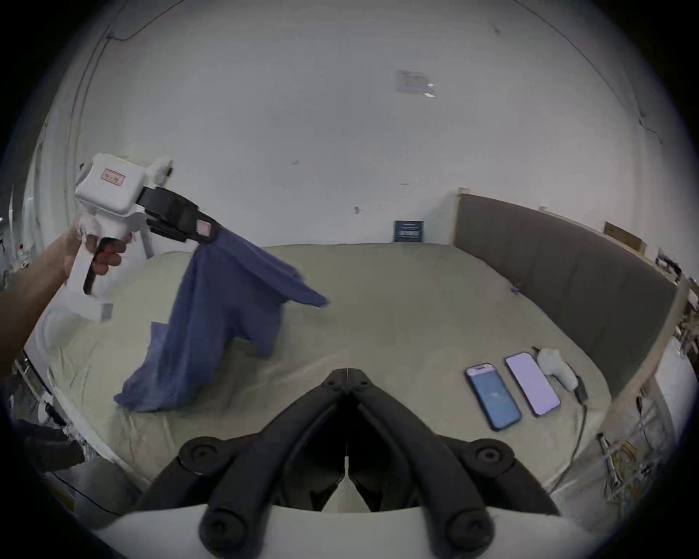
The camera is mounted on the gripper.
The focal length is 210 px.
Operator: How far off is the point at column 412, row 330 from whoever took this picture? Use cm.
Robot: Approximately 47.9 cm.
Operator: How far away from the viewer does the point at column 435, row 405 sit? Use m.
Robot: Approximately 0.300 m.
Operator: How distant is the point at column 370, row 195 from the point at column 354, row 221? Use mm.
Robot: Approximately 177 mm.
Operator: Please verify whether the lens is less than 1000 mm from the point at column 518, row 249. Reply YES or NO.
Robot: YES.
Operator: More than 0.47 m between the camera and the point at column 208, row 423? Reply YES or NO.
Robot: NO.
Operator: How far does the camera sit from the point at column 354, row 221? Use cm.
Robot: Approximately 115.4 cm.
